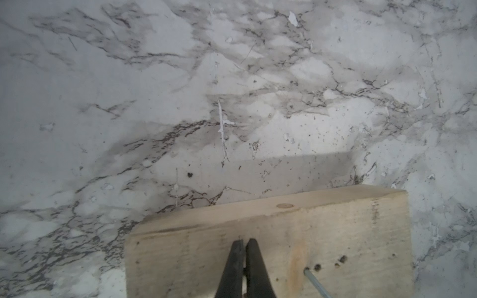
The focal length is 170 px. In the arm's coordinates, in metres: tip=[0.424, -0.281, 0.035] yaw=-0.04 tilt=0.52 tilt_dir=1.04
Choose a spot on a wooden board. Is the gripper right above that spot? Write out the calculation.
Wooden board: at (351, 221)
Where the gripper would land: (231, 226)
Offset right in the picture ≈ 0.067 m
Offset up in the picture ≈ 0.011 m
Picture right, in the arm's axes = (cos(yaw), sin(yaw)) = (cos(-0.04), sin(-0.04)) = (0.999, -0.040)
Picture up, in the arm's axes = (-sin(yaw), cos(yaw)) = (0.040, 0.999)
Move = offset right × picture right + offset up × picture up = 0.067 × (0.999, -0.040) + 0.011 × (0.040, 0.999) = (0.067, 0.008) m
Target = tip + move = (0.424, -0.281) + (0.067, 0.008) = (0.491, -0.273) m
Length of the move = √(0.067² + 0.008²) = 0.067 m
Lined up (within 0.02 m)? 0.067 ≥ 0.02, so no
